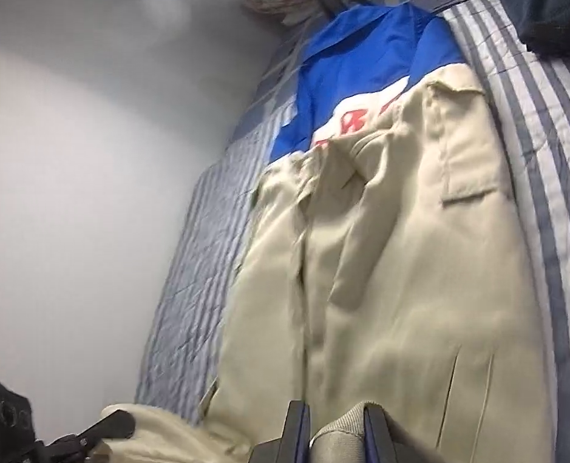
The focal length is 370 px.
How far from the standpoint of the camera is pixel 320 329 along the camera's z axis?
25.9 centimetres

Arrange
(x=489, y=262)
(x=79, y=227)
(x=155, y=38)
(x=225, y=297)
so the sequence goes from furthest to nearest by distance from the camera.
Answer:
(x=155, y=38) → (x=79, y=227) → (x=225, y=297) → (x=489, y=262)

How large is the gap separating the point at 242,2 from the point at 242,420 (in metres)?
1.308

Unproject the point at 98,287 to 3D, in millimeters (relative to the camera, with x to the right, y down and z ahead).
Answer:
(-342, 86, 620)

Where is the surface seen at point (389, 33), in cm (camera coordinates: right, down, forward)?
(12.5, -26.8, 43.2)

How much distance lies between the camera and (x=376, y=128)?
1.068ft

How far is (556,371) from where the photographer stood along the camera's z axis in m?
0.142

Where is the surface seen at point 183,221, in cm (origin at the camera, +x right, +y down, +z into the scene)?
(-21.7, -2.8, 78.6)

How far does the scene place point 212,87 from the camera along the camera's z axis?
94.8 cm

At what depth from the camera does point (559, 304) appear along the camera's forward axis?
0.518ft

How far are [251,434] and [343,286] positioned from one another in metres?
0.136

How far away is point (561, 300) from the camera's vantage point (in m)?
0.158

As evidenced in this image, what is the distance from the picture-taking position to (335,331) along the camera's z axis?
247 mm

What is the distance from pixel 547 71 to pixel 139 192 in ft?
2.332

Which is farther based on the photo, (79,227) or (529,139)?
(79,227)

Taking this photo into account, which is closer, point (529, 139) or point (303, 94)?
point (529, 139)

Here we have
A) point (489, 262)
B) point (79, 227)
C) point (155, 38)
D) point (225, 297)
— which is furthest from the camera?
point (155, 38)

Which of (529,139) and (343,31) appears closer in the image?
(529,139)

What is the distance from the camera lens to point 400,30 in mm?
419

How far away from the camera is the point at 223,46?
1.023m

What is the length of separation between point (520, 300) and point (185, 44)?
1027 millimetres

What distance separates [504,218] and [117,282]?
639 millimetres

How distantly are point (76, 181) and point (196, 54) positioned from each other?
0.509 meters
